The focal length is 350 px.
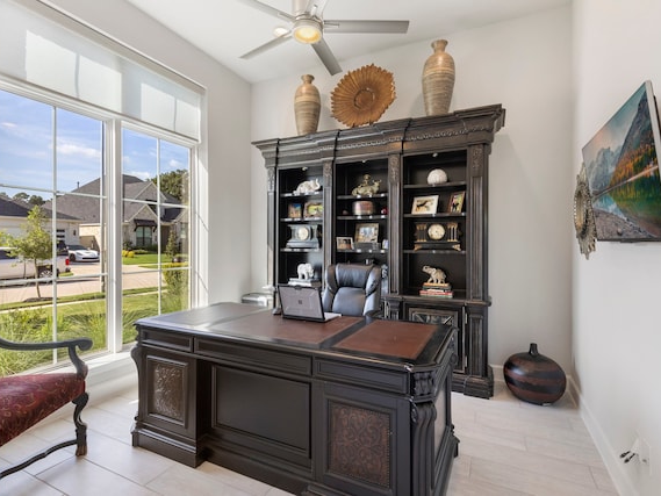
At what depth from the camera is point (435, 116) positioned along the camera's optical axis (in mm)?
3232

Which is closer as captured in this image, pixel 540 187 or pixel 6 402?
pixel 6 402

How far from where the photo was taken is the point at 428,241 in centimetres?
358

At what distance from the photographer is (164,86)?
142 inches

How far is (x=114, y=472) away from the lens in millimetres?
2025

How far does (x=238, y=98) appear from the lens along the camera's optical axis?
4.60 meters

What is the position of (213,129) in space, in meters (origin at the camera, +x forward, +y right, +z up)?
(4.19, -1.43, 1.44)

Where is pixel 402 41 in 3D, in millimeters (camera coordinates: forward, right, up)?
(3787, 779, 2246)

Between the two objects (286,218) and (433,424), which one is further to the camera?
(286,218)

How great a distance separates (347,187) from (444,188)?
1109 millimetres

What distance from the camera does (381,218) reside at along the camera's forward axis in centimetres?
390

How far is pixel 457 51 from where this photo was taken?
11.9 ft

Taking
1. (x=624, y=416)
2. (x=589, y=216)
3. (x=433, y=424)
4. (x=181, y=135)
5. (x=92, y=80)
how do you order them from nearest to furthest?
(x=433, y=424) < (x=624, y=416) < (x=589, y=216) < (x=92, y=80) < (x=181, y=135)

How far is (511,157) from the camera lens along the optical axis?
3429 millimetres

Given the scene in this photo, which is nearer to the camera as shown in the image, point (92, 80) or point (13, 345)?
point (13, 345)

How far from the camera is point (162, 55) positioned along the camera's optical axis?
3470mm

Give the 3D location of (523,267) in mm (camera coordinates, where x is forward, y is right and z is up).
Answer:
(3403, 1867, -191)

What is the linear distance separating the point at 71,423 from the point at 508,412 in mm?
3405

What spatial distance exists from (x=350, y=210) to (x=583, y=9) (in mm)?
2628

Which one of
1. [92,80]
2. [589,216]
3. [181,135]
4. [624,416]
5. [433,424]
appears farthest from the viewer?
[181,135]

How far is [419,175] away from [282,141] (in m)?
1.62

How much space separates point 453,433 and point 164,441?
6.13 ft

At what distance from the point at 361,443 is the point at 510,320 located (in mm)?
2446
